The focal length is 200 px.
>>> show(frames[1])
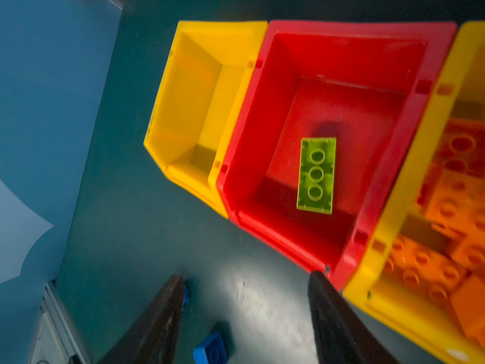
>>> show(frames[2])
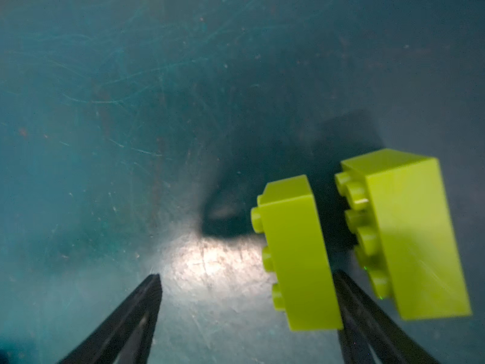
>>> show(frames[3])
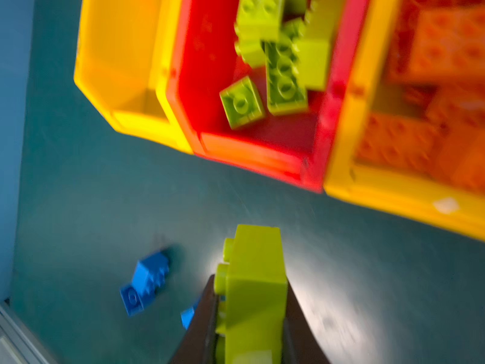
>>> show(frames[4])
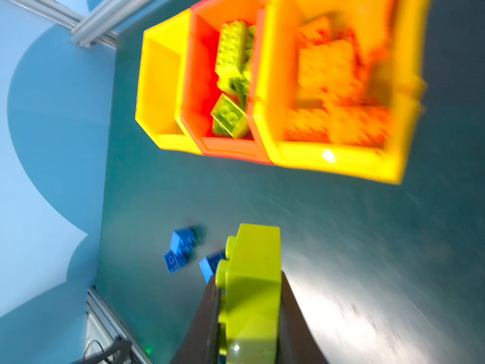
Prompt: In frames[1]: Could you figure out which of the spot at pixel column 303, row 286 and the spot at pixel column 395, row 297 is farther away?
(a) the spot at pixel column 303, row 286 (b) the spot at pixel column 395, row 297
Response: a

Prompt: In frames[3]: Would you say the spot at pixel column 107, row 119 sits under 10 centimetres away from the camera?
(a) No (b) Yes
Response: a

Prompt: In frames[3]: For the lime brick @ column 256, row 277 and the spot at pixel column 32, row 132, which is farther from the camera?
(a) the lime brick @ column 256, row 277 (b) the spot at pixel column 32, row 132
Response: b

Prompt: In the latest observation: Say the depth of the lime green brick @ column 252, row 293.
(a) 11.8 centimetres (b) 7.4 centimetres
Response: b

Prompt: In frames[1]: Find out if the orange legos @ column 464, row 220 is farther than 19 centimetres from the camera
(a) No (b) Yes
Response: a

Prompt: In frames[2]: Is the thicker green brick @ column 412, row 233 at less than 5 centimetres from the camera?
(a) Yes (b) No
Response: b

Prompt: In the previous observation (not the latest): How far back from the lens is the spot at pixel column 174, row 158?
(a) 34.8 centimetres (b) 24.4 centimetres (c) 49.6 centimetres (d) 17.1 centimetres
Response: b

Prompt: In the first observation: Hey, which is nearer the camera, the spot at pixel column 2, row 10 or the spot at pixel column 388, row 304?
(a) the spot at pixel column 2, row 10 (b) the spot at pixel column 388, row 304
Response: b

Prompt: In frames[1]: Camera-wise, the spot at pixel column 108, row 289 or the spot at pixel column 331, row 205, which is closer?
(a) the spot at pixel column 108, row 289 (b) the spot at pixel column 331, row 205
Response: b

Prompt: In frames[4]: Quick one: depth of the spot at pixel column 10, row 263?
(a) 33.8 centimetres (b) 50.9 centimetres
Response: b

